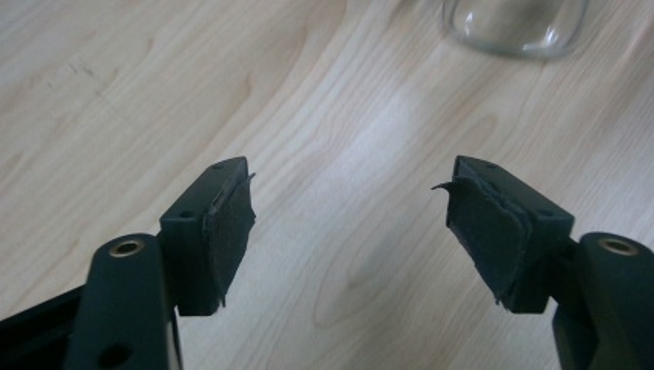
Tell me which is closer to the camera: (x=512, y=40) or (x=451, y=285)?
(x=451, y=285)

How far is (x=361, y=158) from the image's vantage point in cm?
16.7

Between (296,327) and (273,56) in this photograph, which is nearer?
(296,327)

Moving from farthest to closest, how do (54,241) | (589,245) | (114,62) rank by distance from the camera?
(114,62)
(54,241)
(589,245)

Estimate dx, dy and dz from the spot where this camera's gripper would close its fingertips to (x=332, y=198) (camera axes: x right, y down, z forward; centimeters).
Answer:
(-0.7, 0.4, 5.0)

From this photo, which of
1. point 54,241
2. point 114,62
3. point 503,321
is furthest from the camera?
point 114,62

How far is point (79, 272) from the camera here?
0.564 feet

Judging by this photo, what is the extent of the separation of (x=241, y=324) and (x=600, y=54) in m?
0.214

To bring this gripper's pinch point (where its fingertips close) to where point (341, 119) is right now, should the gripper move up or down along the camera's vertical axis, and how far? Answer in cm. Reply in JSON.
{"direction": "up", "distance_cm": 3.7}

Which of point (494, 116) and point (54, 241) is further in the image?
point (54, 241)

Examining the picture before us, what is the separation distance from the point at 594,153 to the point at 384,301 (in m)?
0.112

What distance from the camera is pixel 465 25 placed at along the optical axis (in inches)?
7.34

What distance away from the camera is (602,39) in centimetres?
16.8

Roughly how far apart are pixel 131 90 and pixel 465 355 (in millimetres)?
244

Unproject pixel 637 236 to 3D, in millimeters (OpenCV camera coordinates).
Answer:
(120, 20, 129)

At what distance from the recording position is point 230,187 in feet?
0.292

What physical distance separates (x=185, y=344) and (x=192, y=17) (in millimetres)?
221

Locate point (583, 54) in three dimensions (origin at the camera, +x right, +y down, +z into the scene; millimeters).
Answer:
(129, -66, 167)

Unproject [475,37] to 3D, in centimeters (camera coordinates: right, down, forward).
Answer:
(8.1, -8.1, 18.2)

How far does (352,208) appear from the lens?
157 mm

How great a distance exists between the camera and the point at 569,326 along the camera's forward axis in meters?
0.066

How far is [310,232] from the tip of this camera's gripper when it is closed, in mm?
52

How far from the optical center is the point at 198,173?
0.183 m

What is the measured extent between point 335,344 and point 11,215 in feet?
0.680

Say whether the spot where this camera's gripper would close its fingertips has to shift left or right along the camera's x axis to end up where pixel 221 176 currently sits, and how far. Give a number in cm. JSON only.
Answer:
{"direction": "left", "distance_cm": 3.9}

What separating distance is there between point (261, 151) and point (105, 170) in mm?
99

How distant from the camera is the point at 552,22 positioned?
174 millimetres
